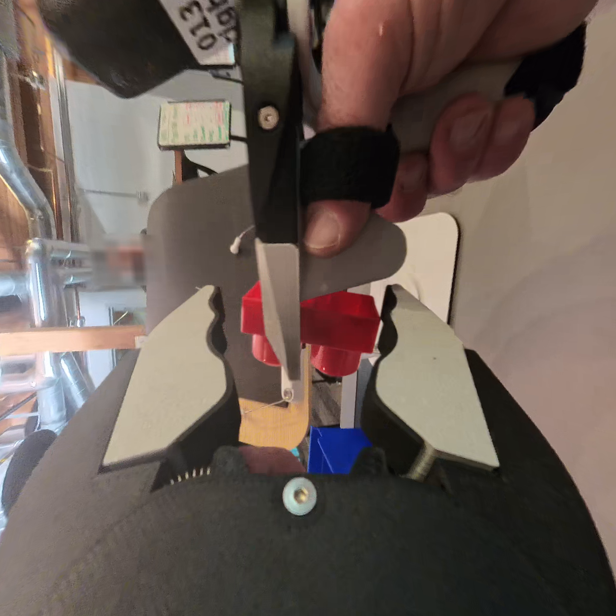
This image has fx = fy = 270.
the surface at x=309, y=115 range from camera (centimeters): 10
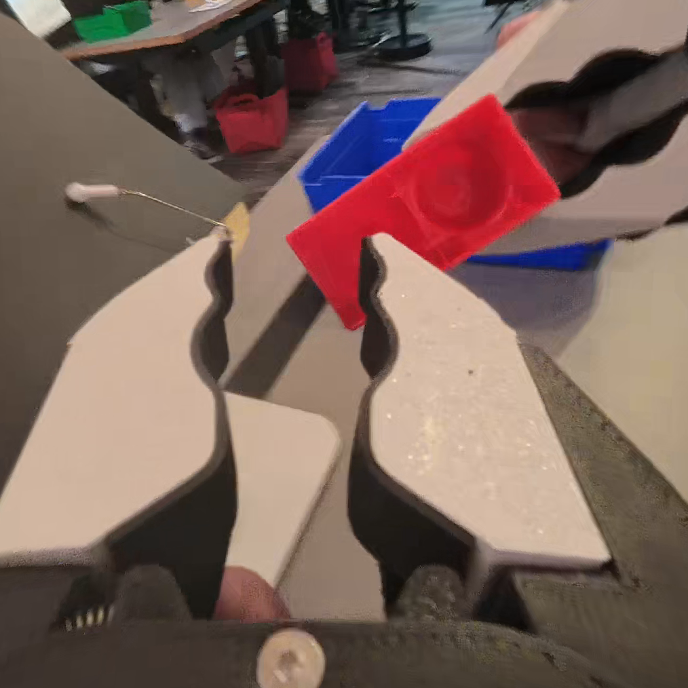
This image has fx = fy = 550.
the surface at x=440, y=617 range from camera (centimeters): 6
